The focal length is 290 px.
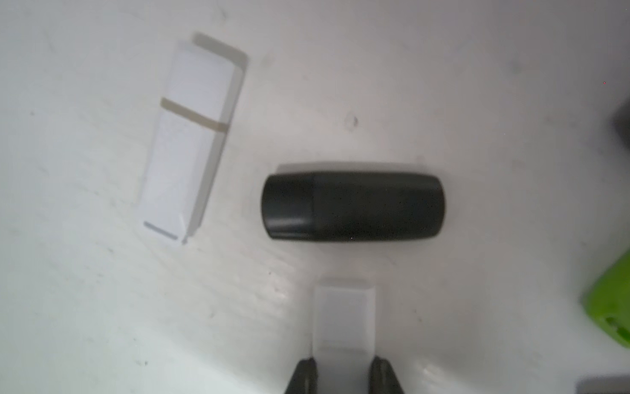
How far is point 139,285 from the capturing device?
9.8 centimetres

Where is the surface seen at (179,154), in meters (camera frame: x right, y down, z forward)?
(-0.040, -0.012, 0.089)

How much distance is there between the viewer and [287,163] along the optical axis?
0.09m

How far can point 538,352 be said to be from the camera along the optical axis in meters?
0.08

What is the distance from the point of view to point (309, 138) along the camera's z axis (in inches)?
3.26

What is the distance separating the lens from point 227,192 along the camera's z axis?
0.291 ft

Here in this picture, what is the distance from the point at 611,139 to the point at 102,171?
0.476 ft

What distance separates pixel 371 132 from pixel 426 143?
0.01 m

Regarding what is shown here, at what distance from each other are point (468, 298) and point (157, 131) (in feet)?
0.34

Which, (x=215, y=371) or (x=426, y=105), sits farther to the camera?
(x=215, y=371)

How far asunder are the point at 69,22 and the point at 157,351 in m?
0.10

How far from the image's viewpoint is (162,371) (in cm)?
10.2

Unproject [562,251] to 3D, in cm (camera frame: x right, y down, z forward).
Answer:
(7.1, 1.5, 7.6)

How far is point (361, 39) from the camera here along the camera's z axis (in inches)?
3.04

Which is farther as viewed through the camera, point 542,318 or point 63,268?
point 63,268

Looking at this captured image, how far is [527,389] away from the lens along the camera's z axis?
8.3 centimetres

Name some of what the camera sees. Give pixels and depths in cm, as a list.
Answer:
- white tabletop (58,312): 10.4 cm
- black capped drive (351,200): 7.9 cm
